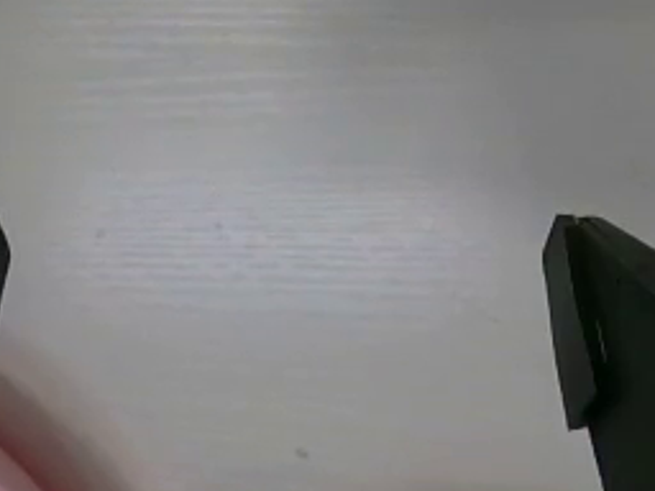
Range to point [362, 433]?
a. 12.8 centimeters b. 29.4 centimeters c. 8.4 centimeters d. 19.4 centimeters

b.

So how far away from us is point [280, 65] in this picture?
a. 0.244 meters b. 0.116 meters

a.

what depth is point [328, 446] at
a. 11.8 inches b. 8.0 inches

a.

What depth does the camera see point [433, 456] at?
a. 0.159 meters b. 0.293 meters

b.

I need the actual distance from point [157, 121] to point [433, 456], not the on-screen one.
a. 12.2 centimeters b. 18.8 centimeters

a.

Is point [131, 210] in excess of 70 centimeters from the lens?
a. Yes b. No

b.

